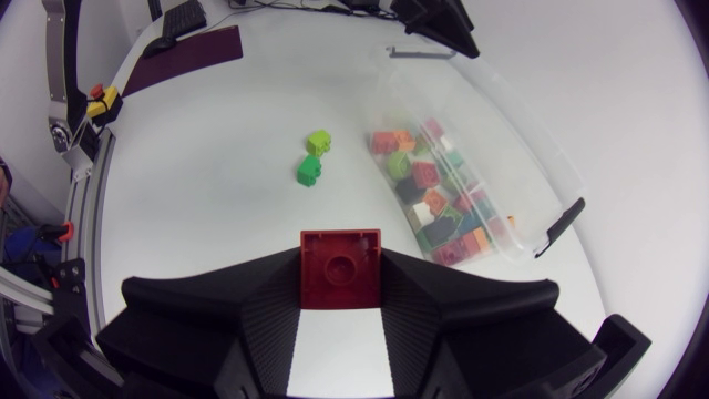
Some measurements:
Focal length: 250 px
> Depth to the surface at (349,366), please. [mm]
Its depth is about 238 millimetres.
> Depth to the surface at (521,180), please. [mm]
Its depth is about 290 millimetres.
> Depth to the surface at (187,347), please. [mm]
Its depth is about 34 millimetres.
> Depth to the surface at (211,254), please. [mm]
Its depth is about 287 millimetres.
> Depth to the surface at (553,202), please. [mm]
Its depth is about 243 millimetres.
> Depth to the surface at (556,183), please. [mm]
Its depth is about 235 millimetres.
